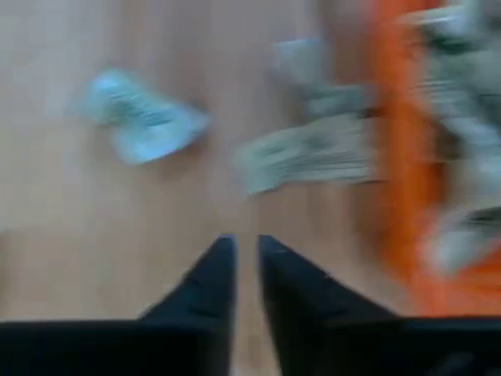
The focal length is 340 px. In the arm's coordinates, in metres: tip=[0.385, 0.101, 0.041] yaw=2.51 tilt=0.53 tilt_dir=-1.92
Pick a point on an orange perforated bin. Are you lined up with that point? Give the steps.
Orange perforated bin: pixel (499, 287)
Spot straight below the gripper: (255, 244)
Error right in the image: about 0.097 m
Error up in the image: about -0.017 m
Image right, in the arm's axes = (cos(yaw), sin(yaw)) = (cos(2.51), sin(2.51)) = (-0.807, 0.590)
Image up, in the arm's axes = (-sin(yaw), cos(yaw)) = (-0.590, -0.807)
Move = error right * image right + error up * image up = 0.097 * (-0.807, 0.590) + (-0.017) * (-0.590, -0.807) = (-0.068, 0.071) m
New position = tip + move = (0.385, 0.101) + (-0.068, 0.071) = (0.317, 0.172) m
Distance to move = sqrt((-0.068)^2 + 0.071^2) = 0.098 m
Lined up (within 0.02 m)? 0.098 >= 0.02, so no
